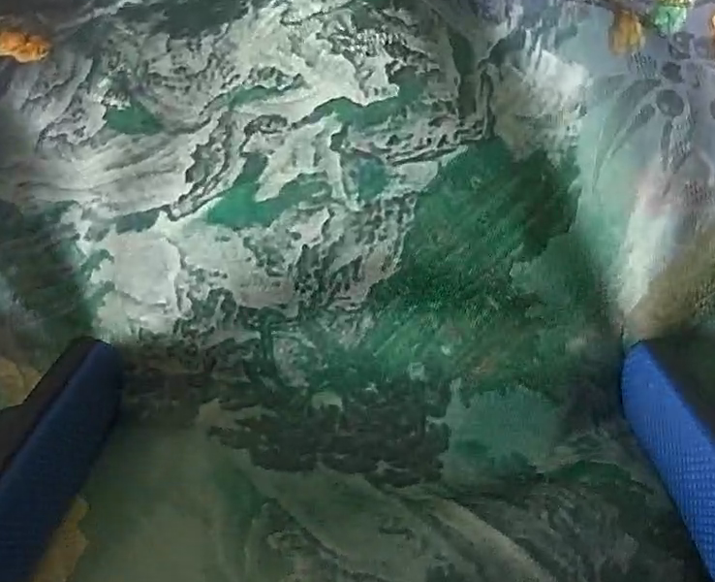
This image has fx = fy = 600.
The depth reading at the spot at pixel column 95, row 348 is 10.5 cm.
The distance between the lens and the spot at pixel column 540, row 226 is 11.9 cm.
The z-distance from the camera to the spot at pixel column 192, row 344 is 11.7 cm.
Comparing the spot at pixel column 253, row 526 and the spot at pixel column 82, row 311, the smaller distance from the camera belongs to the spot at pixel column 253, row 526.
